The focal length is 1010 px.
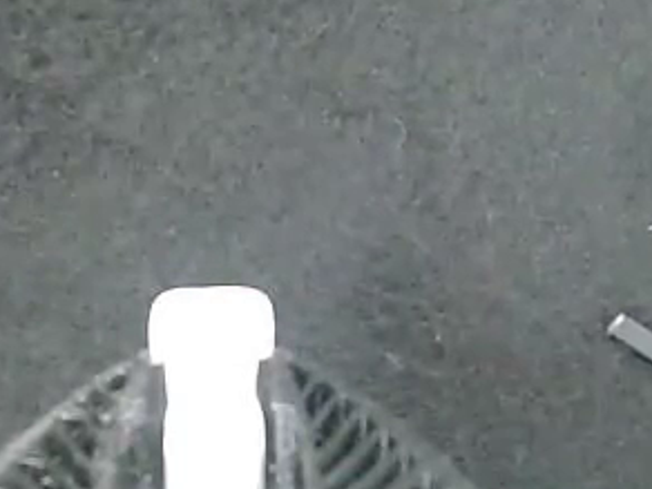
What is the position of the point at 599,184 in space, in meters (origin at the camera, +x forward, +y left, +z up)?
(0.190, -0.050, 0.011)

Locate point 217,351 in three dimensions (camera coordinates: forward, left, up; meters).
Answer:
(0.130, 0.014, -0.014)

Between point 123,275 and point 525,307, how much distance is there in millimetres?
73

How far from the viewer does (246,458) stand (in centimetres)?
12.2

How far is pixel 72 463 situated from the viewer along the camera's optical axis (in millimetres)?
106

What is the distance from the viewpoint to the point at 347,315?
0.182m

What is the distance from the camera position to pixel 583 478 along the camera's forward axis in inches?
7.50

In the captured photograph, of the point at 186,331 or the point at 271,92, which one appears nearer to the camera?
the point at 186,331

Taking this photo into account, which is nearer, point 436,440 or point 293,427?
point 293,427

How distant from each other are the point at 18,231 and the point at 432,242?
0.073 meters

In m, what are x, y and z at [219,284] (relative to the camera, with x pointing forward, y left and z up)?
(0.178, 0.019, -0.007)

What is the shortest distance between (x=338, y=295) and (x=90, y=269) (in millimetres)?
44

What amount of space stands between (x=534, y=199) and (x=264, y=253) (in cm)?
5.1

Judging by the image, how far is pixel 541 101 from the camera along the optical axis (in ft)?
0.614

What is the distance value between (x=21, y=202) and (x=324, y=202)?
5.3 centimetres

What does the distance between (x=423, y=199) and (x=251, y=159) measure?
3.2 centimetres

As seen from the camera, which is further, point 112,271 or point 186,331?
point 112,271

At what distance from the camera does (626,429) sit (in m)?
0.192

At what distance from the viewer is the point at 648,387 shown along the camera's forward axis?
0.192m

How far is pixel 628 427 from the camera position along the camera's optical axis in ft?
0.630

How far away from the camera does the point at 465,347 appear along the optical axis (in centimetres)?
18.6
